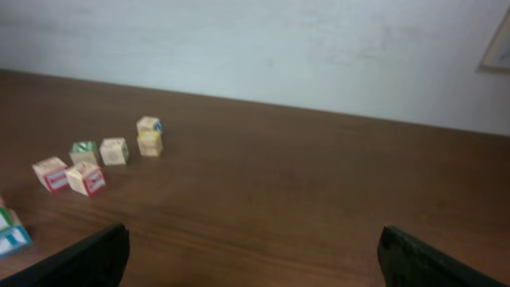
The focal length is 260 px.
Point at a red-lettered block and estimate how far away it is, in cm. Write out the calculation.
Pixel: (50, 167)
Edges: (46, 159), (60, 188)
Span in the image = sqrt((60 - 46)**2 + (188 - 159)**2) = 32 px
Actual span ~ 4.4 cm
Distance = focal length * actual span / span in the image = 260 * 4.4 / 32 = 35.8 cm
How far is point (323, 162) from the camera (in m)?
0.443
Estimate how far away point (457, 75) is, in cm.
52.9
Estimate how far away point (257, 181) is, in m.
0.392
